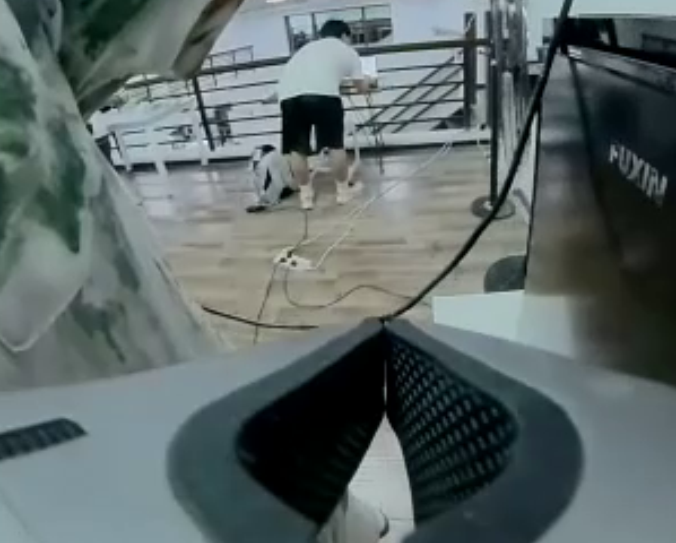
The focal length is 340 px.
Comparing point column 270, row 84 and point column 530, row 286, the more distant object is point column 270, row 84.
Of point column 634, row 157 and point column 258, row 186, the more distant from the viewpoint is point column 258, row 186.
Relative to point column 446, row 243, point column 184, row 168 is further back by 1.75 m.
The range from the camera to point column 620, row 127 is 0.12 m.
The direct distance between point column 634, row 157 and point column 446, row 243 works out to 1.93 m.
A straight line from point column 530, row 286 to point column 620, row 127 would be 0.28 m long.
